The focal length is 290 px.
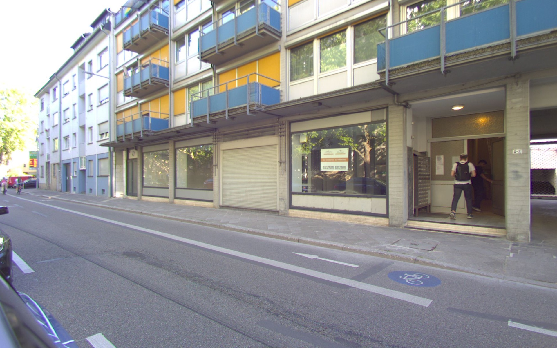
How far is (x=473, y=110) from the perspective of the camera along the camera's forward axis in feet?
28.5

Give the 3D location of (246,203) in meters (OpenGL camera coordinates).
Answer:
(-1.14, -1.24, -12.00)

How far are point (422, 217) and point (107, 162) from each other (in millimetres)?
22386

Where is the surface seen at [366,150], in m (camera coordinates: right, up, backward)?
(5.24, 1.26, -16.47)

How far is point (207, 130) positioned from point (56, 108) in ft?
97.7

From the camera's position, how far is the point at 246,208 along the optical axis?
468 inches

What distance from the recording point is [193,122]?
11885 millimetres

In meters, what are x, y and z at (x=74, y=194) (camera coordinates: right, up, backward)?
(-19.26, -2.01, -27.93)

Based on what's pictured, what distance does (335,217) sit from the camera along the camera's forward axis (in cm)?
919

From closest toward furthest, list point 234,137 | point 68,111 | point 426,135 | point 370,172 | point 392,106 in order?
point 392,106 → point 426,135 → point 234,137 → point 370,172 → point 68,111

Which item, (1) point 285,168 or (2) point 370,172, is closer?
(1) point 285,168

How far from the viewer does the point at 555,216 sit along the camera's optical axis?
923 cm

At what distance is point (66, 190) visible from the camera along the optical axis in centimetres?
3131

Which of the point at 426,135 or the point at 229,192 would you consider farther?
the point at 229,192

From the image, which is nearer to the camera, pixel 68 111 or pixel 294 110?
pixel 294 110

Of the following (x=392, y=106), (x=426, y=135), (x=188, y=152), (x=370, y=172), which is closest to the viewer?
(x=392, y=106)

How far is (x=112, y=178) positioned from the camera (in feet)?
69.7

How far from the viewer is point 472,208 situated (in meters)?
7.92

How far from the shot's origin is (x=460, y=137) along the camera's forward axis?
897 centimetres

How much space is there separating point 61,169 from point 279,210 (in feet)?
102

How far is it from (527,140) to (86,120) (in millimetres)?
29705

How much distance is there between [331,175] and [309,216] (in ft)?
36.0

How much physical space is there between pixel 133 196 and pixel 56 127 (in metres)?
21.5
